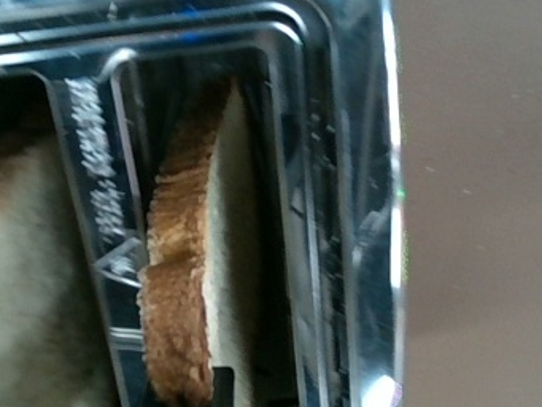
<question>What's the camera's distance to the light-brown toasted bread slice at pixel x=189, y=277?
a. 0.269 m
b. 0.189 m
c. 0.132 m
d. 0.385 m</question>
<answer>c.</answer>
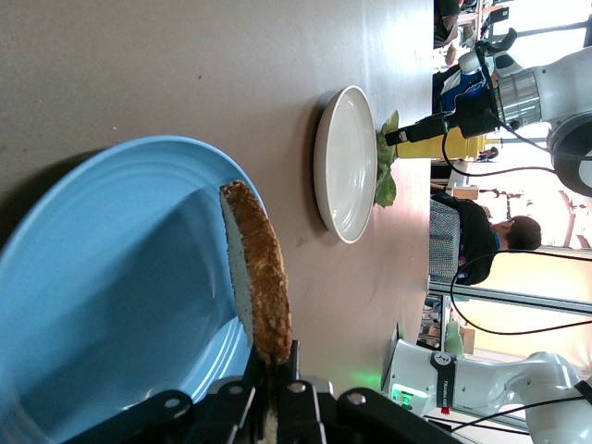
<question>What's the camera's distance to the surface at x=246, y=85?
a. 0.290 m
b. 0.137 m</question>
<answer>a.</answer>
